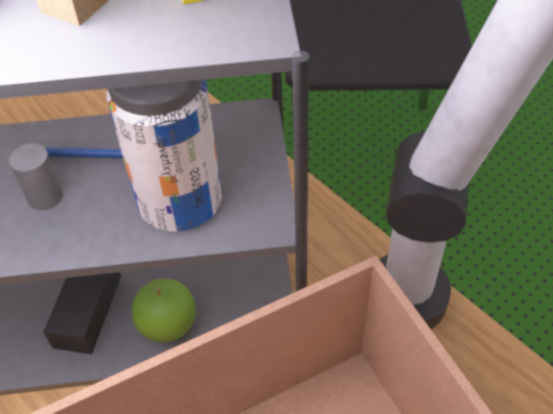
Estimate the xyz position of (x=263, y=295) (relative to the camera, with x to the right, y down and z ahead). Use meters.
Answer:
(-0.015, 0.099, 0.820)

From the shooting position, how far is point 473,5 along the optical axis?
8.376 feet

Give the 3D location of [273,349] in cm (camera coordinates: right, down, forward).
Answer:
(-0.3, 13.1, 67.3)

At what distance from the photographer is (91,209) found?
64.4 cm

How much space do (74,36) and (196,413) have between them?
38.0 centimetres

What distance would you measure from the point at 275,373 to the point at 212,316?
0.404ft

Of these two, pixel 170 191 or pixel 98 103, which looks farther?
pixel 98 103

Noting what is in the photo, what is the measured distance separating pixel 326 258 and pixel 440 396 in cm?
27.3

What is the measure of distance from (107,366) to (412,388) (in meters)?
0.318

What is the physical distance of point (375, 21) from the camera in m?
1.781

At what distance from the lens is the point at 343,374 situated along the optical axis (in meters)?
0.763

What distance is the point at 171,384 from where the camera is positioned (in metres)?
0.628

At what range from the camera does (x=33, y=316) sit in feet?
2.663

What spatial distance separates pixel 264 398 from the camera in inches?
29.23

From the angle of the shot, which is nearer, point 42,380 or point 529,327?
point 42,380

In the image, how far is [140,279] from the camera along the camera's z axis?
83.7cm

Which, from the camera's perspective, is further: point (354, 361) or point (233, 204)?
point (354, 361)

